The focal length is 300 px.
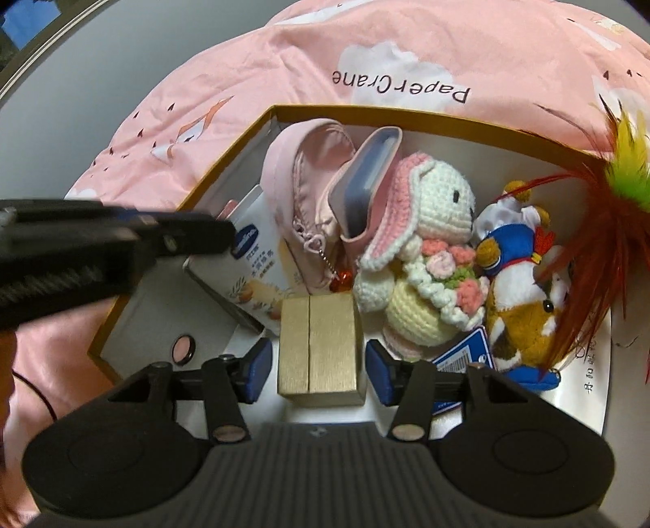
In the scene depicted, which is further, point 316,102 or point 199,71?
point 199,71

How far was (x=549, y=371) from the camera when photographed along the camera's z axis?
11.4cm

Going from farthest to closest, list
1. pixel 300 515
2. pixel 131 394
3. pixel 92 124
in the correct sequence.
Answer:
pixel 92 124
pixel 131 394
pixel 300 515

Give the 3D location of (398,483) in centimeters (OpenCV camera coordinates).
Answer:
(1.3, 3.4, 4.0)

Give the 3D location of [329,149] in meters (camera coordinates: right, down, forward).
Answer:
(0.006, -0.071, 0.165)

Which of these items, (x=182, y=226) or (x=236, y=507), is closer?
(x=236, y=507)

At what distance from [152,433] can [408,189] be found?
15.1 centimetres

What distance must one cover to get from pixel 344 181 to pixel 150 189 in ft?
0.702

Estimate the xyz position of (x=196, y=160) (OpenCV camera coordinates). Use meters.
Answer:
(-0.120, -0.109, 0.264)

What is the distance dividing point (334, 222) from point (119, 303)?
123 mm

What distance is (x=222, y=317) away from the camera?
196mm

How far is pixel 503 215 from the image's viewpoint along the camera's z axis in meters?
0.155

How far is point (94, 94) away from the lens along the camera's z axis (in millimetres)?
685

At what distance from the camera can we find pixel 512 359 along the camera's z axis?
122 millimetres

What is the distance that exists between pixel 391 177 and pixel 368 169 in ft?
0.043

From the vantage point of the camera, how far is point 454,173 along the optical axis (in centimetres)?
15.6

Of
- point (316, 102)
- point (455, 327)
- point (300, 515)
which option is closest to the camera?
point (300, 515)

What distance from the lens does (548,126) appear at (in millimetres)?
184

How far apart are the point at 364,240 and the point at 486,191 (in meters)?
0.088

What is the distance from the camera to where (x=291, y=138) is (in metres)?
0.151

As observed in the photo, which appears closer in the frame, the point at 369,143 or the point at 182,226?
the point at 182,226

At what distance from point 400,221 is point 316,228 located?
4.6 centimetres

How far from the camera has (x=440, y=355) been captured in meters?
0.166
